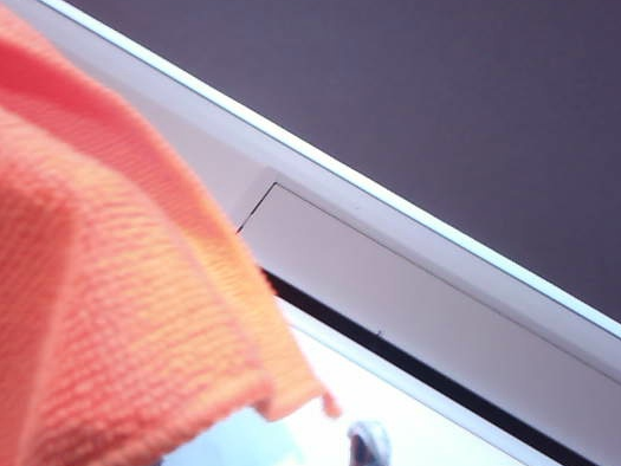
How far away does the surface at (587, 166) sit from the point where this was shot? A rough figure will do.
347 mm
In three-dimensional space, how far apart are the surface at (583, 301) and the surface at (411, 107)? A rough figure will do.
207 mm
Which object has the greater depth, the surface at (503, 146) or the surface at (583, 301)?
The surface at (583, 301)
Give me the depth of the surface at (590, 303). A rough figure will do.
419 mm
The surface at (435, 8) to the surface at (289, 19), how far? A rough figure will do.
98 mm
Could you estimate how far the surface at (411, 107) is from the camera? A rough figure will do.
368 mm
